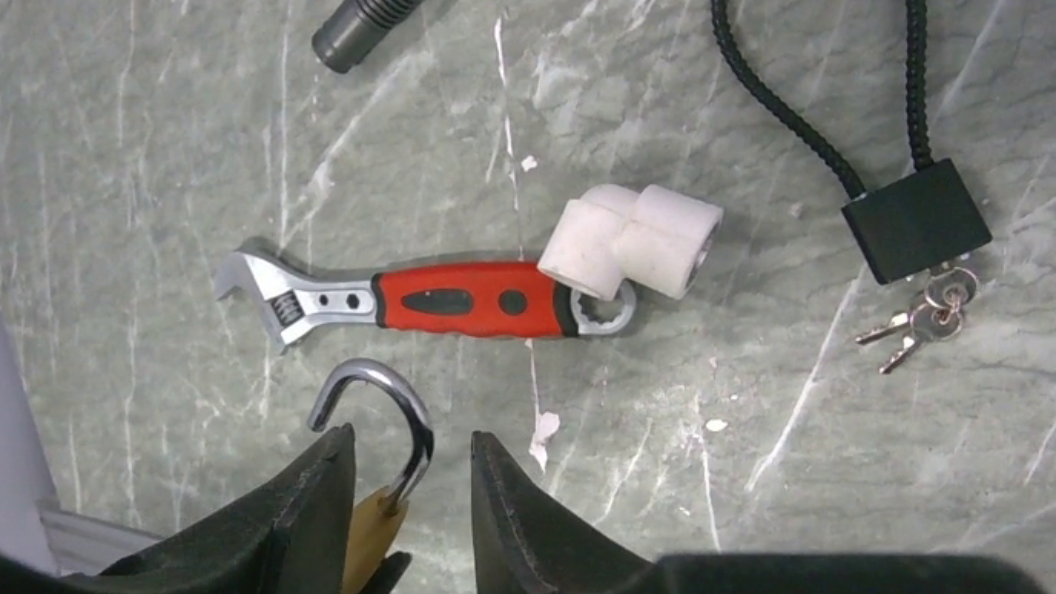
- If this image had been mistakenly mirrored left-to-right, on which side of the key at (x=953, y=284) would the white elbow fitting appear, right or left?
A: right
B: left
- A: right
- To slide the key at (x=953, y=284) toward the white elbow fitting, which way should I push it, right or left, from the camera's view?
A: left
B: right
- A: left
